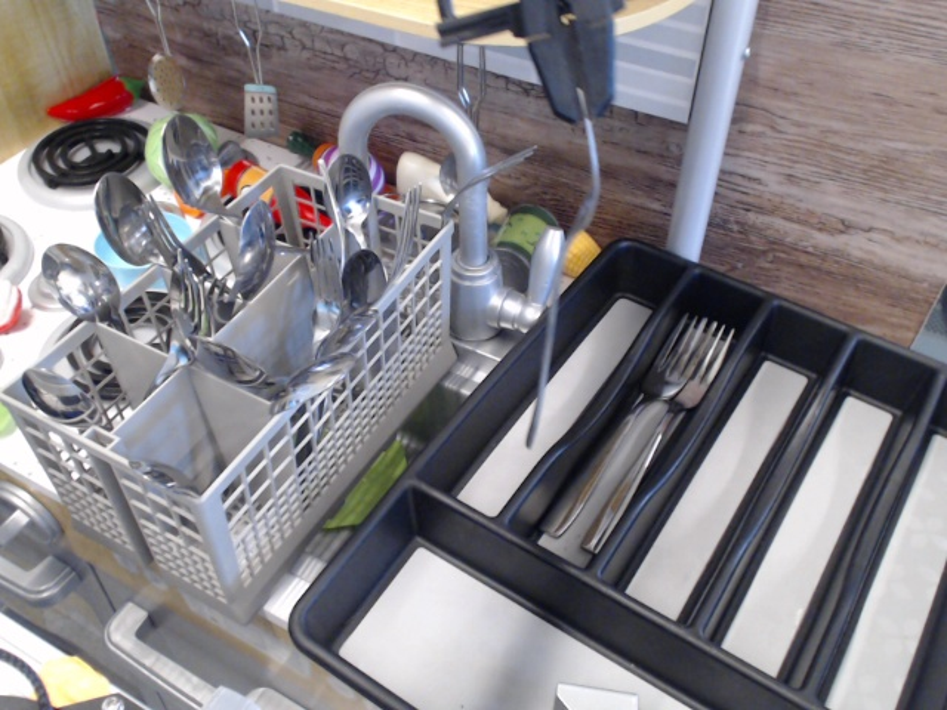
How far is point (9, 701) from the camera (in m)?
0.253
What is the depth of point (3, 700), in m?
0.254
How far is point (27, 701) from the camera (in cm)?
25.3
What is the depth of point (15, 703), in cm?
25.3
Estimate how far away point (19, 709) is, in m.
0.252
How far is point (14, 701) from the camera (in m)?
0.253
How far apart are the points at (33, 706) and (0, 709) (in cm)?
0.9
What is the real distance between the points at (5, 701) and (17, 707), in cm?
0.4
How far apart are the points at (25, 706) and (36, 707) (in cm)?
0.3
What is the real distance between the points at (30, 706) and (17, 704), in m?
0.004
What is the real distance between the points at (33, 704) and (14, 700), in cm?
0.6
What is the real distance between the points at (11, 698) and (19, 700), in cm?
0.3
